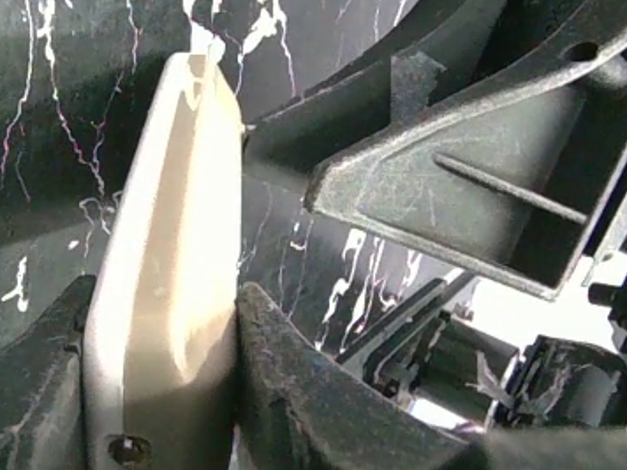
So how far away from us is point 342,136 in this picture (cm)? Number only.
22.2
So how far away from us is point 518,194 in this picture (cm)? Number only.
20.8
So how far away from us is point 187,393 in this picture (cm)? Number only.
10.2
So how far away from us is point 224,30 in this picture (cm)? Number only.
22.6
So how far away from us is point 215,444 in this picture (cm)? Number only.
11.1
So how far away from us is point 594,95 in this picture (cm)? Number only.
21.8
